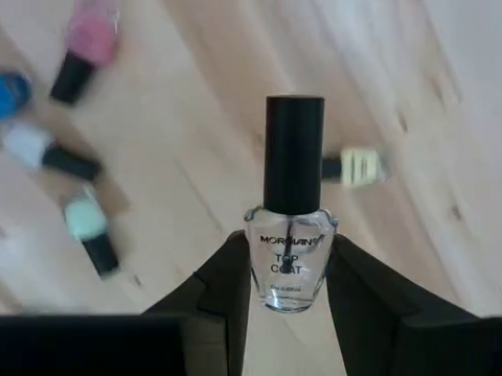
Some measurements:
1. Leave the leftmost of the two items and take the other. Which one gets taken, the pink bottle at pixel column 92, row 32 or the black cap at pixel column 294, row 126?
the black cap
2. In image coordinates where x increases rightward, what sign, positive or negative, does the horizontal displacement from the pink bottle at pixel column 92, row 32 to the black cap at pixel column 294, row 126 have?
positive
